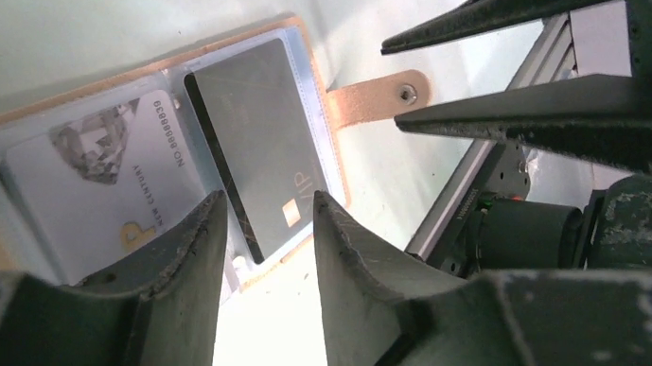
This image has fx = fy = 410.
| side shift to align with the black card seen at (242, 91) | 0.011 m left. |
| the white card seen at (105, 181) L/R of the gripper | Left. |
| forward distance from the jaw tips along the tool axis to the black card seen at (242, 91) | 0.044 m. |
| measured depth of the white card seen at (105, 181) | 0.128 m. |
